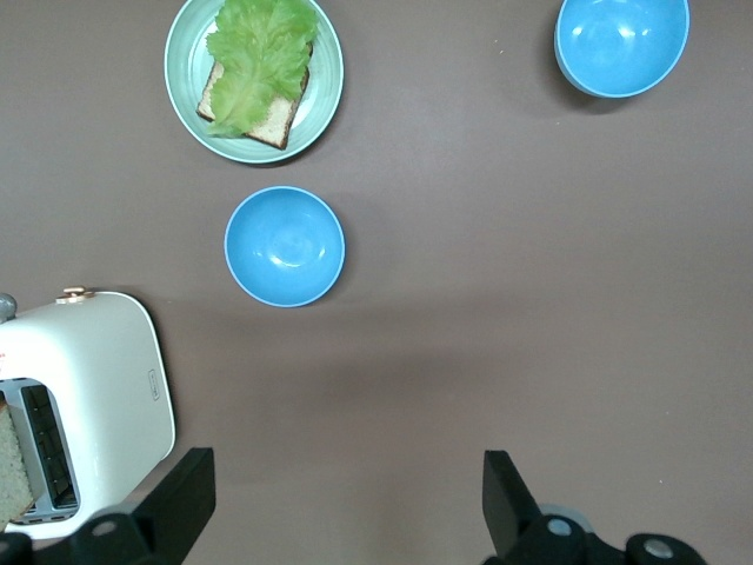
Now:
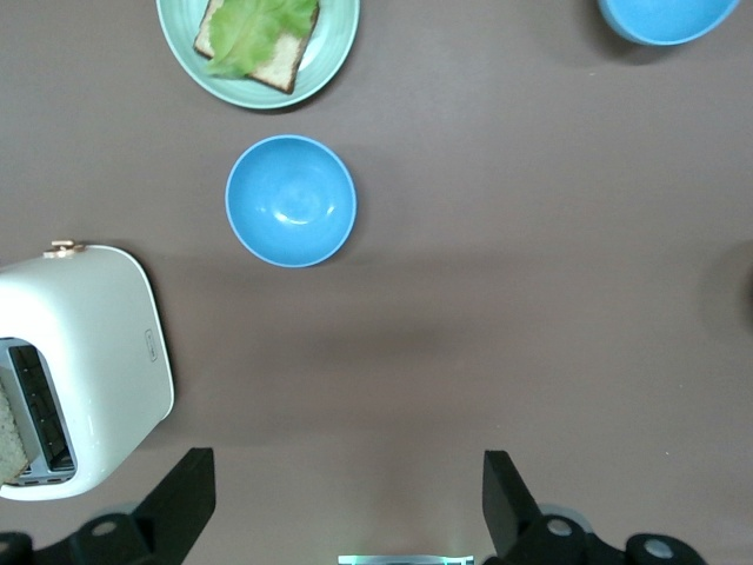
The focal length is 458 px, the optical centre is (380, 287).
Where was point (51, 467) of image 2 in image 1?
[55, 505]
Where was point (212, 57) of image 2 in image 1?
[213, 119]
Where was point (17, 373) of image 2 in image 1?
[27, 412]
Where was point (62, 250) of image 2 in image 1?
[73, 296]
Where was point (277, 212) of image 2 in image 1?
[272, 256]
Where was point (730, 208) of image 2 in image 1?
[696, 241]
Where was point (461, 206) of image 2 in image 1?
[444, 246]
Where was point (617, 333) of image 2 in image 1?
[600, 362]
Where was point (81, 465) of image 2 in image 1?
[84, 502]
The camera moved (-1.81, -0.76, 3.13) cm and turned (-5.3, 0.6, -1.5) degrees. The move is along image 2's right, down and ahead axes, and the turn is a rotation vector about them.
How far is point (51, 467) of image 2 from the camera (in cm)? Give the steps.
Match in image 1: (55, 505)
Lens distortion: small
Corrected for the turn = (55, 505) rotated by (5.3, -0.6, 1.5) degrees = (55, 448)
Shift in y = 448 - 467 = -19 px
Pixels from centre = 448 - 287 = 161 px
Depth = (focal length * move down - pixels from centre * move ahead) / shift = (458 * (-0.76) - 161 * 3.13) / (-19) = (-348.08 - 503.93) / (-19) = -852.01 / (-19) = 44.8 cm
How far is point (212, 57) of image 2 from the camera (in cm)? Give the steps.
Match in image 1: (213, 119)
Lens distortion: small
Corrected for the turn = (213, 119) rotated by (5.3, -0.6, 1.5) degrees = (206, 64)
Shift in y = 64 - 57 = 7 px, too small to triangulate
Depth ≈ 46.3 cm
